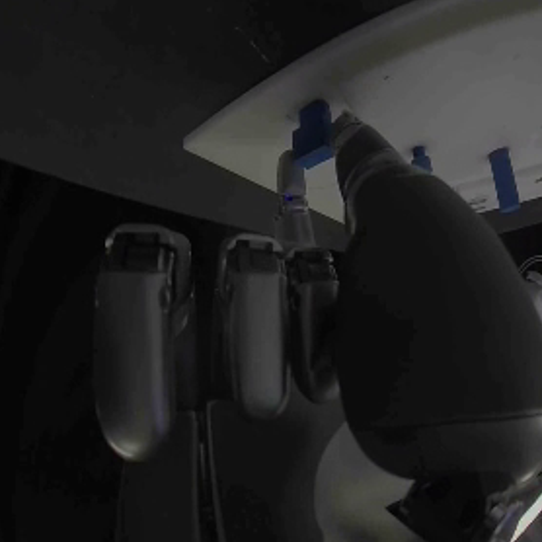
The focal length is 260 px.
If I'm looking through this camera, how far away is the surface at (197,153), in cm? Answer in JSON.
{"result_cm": 17.6}
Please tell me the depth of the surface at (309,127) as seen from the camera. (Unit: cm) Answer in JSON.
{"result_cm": 12.6}
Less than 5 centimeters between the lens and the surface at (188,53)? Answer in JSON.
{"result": false}
